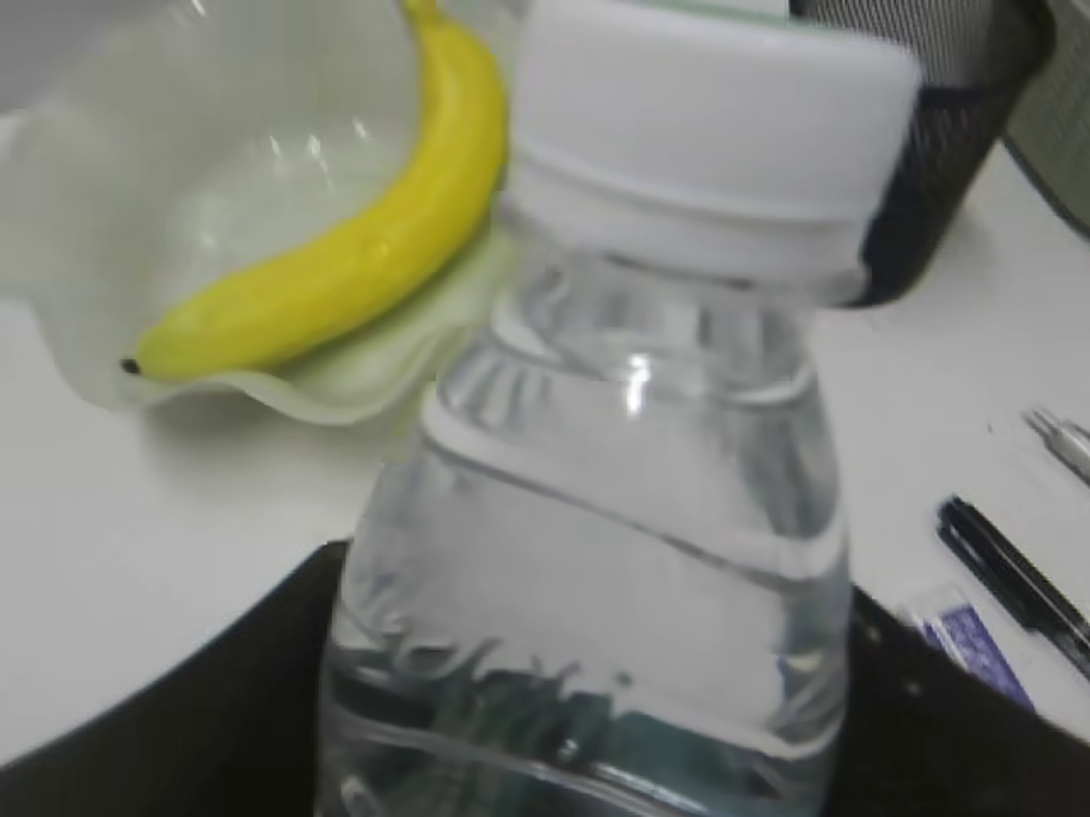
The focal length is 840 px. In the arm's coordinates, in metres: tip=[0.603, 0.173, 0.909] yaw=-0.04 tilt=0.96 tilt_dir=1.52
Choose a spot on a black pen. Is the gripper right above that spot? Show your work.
Black pen: at (997, 562)
Spot straight below the gripper: (545, 768)
Offset right in the picture ≈ 0.140 m
Offset up in the picture ≈ 0.060 m
Picture right, in the arm's axes = (cos(yaw), sin(yaw)) = (cos(-0.04), sin(-0.04)) = (0.999, -0.040)
Picture up, in the arm's axes = (-sin(yaw), cos(yaw)) = (0.040, 0.999)
Move = offset right · picture right + offset up · picture up = 0.140 · (0.999, -0.040) + 0.060 · (0.040, 0.999) = (0.142, 0.054) m
Goal = tip + move = (0.603, 0.173) + (0.142, 0.054) = (0.745, 0.227) m
Length of the move = √(0.142² + 0.054²) = 0.152 m
Lined up (within 0.02 m)? 0.152 ≥ 0.02, so no
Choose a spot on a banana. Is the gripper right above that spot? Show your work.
Banana: at (293, 302)
Spot straight below the gripper: (545, 768)
Offset right in the picture ≈ -0.087 m
Offset up in the picture ≈ 0.139 m
Picture right, in the arm's axes = (cos(yaw), sin(yaw)) = (cos(-0.04), sin(-0.04)) = (0.999, -0.040)
Picture up, in the arm's axes = (-sin(yaw), cos(yaw)) = (0.040, 0.999)
Move = offset right · picture right + offset up · picture up = -0.087 · (0.999, -0.040) + 0.139 · (0.040, 0.999) = (-0.081, 0.142) m
Goal = tip + move = (0.603, 0.173) + (-0.081, 0.142) = (0.522, 0.315) m
Length of the move = √((-0.081)² + 0.142²) = 0.163 m
Lined up (within 0.02 m)? 0.163 ≥ 0.02, so no
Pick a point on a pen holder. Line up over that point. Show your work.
Pen holder: at (981, 50)
Spot straight below the gripper: (545, 768)
Offset right in the picture ≈ 0.140 m
Offset up in the picture ≈ 0.204 m
Picture right, in the arm's axes = (cos(yaw), sin(yaw)) = (cos(-0.04), sin(-0.04)) = (0.999, -0.040)
Picture up, in the arm's axes = (-sin(yaw), cos(yaw)) = (0.040, 0.999)
Move = offset right · picture right + offset up · picture up = 0.140 · (0.999, -0.040) + 0.204 · (0.040, 0.999) = (0.148, 0.198) m
Goal = tip + move = (0.603, 0.173) + (0.148, 0.198) = (0.751, 0.371) m
Length of the move = √(0.148² + 0.198²) = 0.247 m
Already lined up (within 0.02 m)? 0.247 ≥ 0.02, so no
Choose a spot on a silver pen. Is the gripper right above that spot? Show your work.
Silver pen: at (1065, 438)
Spot straight below the gripper: (545, 768)
Offset right in the picture ≈ 0.176 m
Offset up in the picture ≈ 0.104 m
Picture right, in the arm's axes = (cos(yaw), sin(yaw)) = (cos(-0.04), sin(-0.04)) = (0.999, -0.040)
Picture up, in the arm's axes = (-sin(yaw), cos(yaw)) = (0.040, 0.999)
Move = offset right · picture right + offset up · picture up = 0.176 · (0.999, -0.040) + 0.104 · (0.040, 0.999) = (0.180, 0.097) m
Goal = tip + move = (0.603, 0.173) + (0.180, 0.097) = (0.783, 0.270) m
Length of the move = √(0.180² + 0.097²) = 0.204 m
Lined up (within 0.02 m)? 0.204 ≥ 0.02, so no
